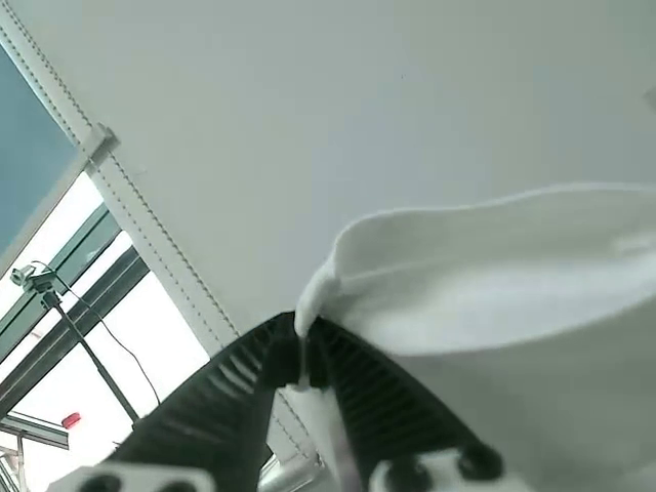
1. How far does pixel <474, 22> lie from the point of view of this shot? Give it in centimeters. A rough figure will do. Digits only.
43
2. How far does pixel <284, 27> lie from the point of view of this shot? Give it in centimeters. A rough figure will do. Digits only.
49
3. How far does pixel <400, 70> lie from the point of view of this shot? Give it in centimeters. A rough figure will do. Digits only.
45
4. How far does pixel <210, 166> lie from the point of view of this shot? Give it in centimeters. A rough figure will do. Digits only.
52
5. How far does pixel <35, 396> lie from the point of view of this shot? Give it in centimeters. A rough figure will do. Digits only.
138
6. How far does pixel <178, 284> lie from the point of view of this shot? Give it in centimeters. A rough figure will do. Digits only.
52
